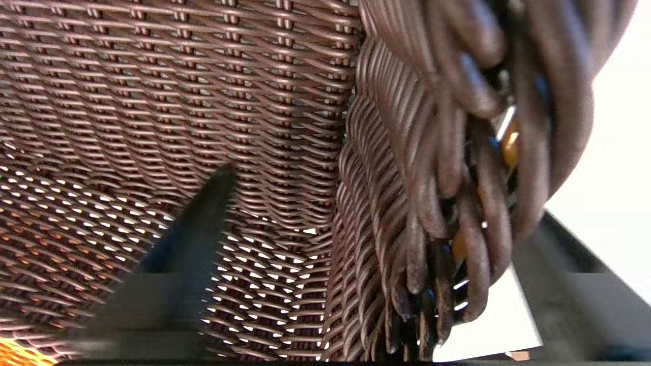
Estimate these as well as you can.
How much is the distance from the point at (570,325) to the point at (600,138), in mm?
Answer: 162 millimetres
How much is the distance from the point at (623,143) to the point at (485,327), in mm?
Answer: 156 millimetres
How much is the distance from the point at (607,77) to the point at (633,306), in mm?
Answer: 149 millimetres
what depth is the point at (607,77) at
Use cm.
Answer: 16.8 centimetres
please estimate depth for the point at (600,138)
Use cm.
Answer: 18.7 centimetres
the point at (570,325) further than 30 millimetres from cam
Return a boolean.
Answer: true
